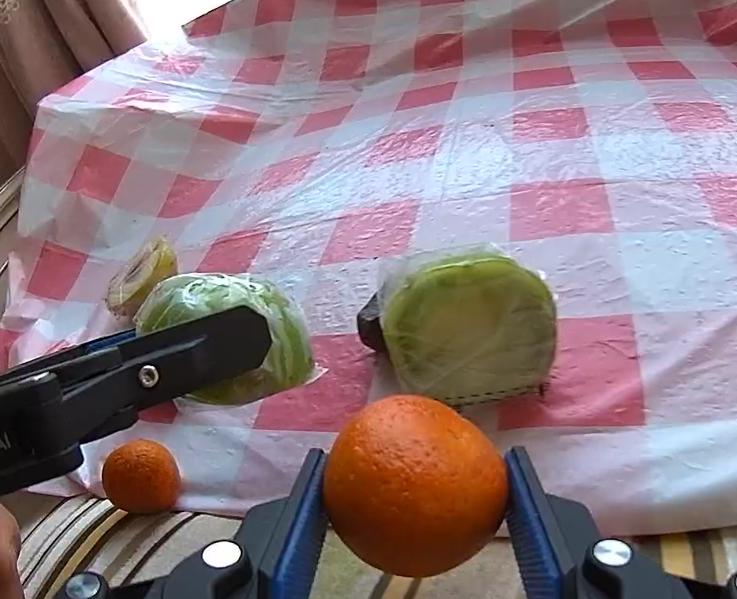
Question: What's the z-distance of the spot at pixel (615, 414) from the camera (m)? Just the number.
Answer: 0.158

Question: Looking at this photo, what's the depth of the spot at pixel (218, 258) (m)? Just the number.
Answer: 0.353

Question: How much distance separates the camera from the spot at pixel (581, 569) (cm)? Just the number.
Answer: 6.9

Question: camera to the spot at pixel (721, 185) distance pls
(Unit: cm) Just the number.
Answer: 22.3

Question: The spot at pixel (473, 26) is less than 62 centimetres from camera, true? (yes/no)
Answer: yes

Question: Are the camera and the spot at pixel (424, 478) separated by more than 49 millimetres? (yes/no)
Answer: yes

